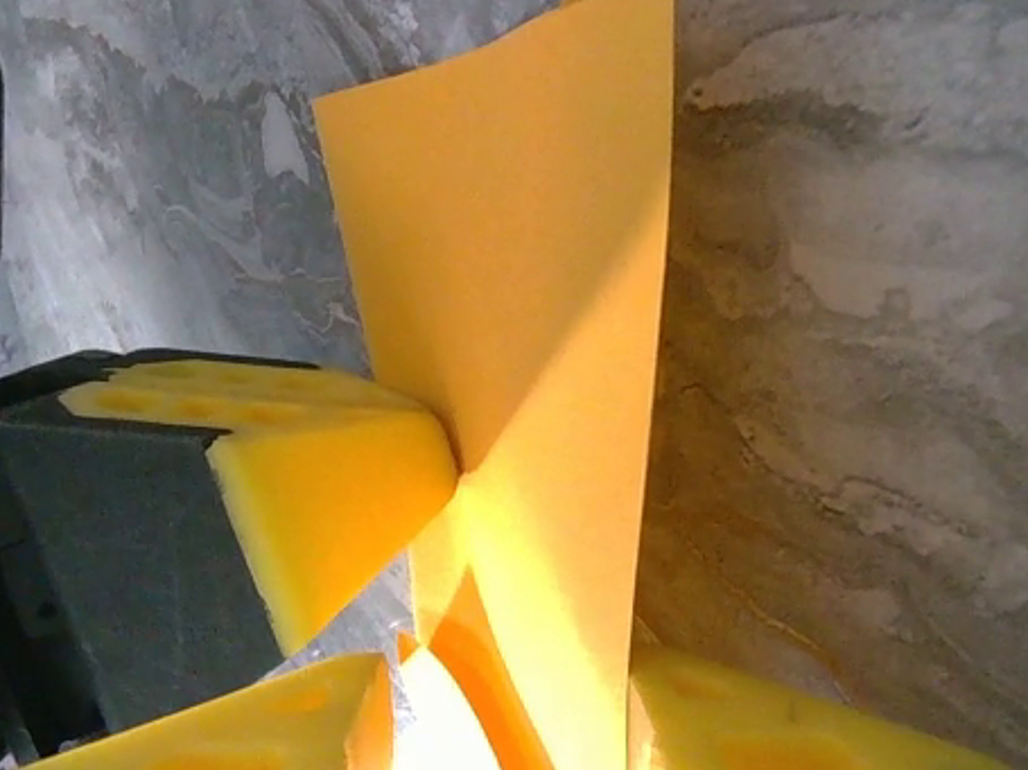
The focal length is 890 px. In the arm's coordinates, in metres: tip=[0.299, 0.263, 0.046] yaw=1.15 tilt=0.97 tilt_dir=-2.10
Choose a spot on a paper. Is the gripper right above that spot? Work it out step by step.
Paper: at (500, 175)
Going straight down, the gripper lands at: (703, 587)
Gap right in the picture ≈ -0.034 m
Gap up in the picture ≈ 0.047 m
Picture right, in the arm's axes = (cos(yaw), sin(yaw)) = (cos(1.15), sin(1.15)) = (0.408, 0.913)
Picture up, in the arm's axes = (-sin(yaw), cos(yaw)) = (-0.913, 0.408)
Move = gap right × picture right + gap up × picture up = -0.034 × (0.408, 0.913) + 0.047 × (-0.913, 0.408) = (-0.057, -0.012) m
New position = tip + move = (0.299, 0.263) + (-0.057, -0.012) = (0.242, 0.251) m
Length of the move = √((-0.057)² + (-0.012)²) = 0.058 m
Lined up (within 0.02 m)? 0.058 ≥ 0.02, so no
